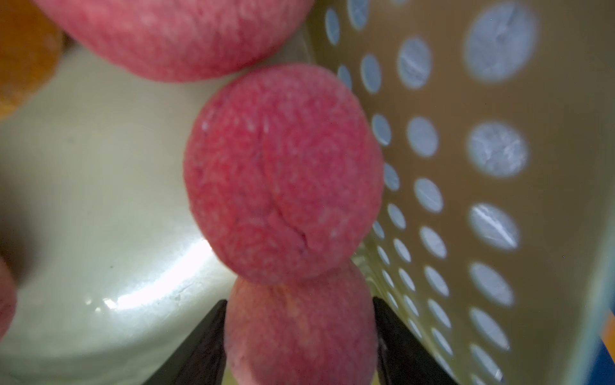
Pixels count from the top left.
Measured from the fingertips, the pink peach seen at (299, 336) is 33 mm away.
